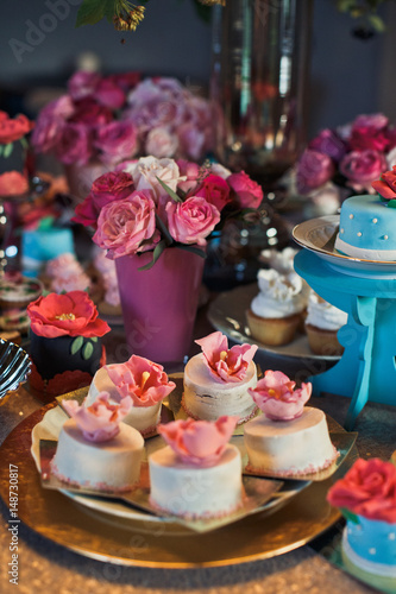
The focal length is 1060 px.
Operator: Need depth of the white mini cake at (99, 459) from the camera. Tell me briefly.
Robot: 77.1 centimeters from the camera.
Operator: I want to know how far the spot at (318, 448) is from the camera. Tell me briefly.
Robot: 79.5 centimeters, roughly.
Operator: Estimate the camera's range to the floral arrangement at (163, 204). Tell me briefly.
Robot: Somewhere near 94.9 centimeters.
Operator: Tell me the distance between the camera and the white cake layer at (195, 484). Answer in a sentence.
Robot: It's about 74.5 centimeters away.
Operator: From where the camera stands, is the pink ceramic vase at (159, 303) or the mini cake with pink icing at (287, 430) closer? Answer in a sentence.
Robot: It looks like the mini cake with pink icing is nearer.
